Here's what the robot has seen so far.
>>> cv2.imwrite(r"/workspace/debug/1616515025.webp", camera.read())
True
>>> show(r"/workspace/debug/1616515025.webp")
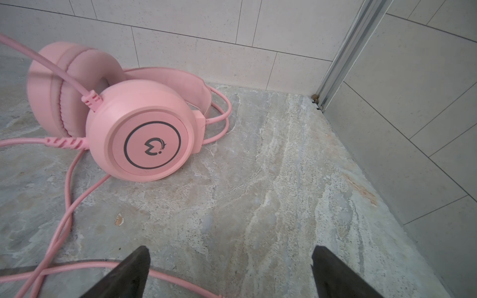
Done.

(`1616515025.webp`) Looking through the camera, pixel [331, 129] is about 13.5 in away.
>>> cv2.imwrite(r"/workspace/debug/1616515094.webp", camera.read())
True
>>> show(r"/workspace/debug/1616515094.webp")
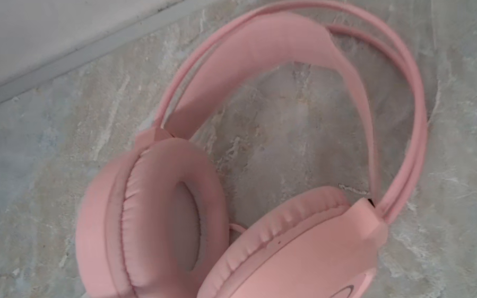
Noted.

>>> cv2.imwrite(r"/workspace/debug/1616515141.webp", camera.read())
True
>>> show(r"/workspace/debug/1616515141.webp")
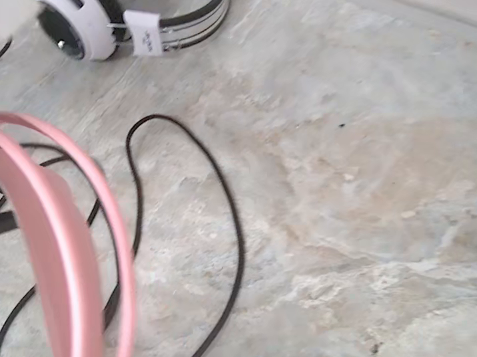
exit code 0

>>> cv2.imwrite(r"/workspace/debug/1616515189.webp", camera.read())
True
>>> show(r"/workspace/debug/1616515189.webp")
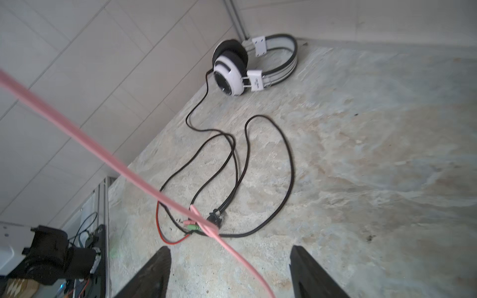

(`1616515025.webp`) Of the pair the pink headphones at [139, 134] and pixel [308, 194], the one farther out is pixel [308, 194].
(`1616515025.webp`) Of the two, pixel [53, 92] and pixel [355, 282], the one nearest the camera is pixel [355, 282].
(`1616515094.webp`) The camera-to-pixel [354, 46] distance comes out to 10.3 in.
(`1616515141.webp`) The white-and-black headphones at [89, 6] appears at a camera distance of 16.9 in.
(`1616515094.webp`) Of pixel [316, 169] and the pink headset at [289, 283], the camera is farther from pixel [316, 169].
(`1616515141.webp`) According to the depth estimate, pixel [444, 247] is 13.3 in from the camera.
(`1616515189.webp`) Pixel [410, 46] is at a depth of 11.2 in.
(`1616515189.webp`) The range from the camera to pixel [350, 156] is 9.9 in.
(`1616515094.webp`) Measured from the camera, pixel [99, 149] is 14.6 in away.
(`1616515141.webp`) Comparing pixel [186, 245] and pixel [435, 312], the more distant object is pixel [186, 245].
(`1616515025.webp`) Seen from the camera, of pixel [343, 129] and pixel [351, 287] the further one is pixel [343, 129].
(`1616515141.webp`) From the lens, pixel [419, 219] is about 13.8 in away.
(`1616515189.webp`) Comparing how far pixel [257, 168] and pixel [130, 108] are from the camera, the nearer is pixel [257, 168].
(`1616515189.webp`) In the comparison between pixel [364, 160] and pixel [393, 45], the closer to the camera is pixel [364, 160].
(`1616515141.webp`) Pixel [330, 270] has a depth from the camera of 13.6 in.
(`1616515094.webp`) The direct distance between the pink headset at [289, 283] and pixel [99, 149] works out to 10.4 in.
